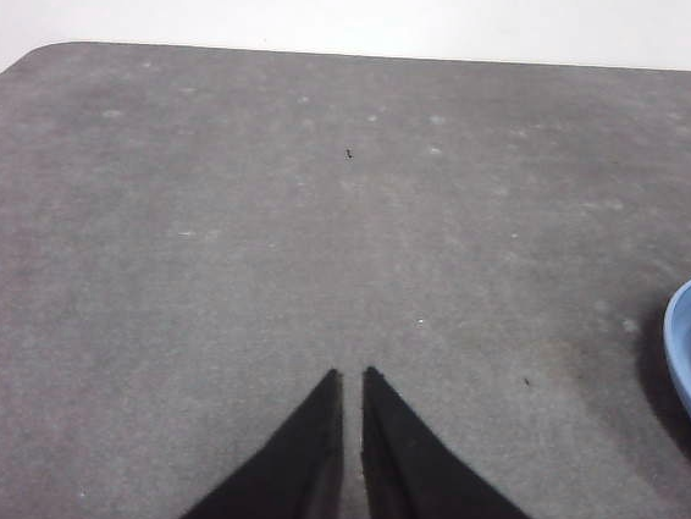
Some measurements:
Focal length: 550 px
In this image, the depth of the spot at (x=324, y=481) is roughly 9.3 centimetres.
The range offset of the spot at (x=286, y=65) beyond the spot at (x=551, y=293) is 31.6 centimetres.
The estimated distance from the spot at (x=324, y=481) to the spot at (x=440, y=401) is 17.8 centimetres.
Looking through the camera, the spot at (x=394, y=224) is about 38.5 centimetres away.
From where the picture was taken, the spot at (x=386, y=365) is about 27.8 centimetres away.
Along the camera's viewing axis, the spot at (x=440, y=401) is 26.2 centimetres out.
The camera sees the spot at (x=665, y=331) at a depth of 26.8 centimetres.
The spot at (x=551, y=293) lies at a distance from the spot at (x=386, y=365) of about 12.2 centimetres.
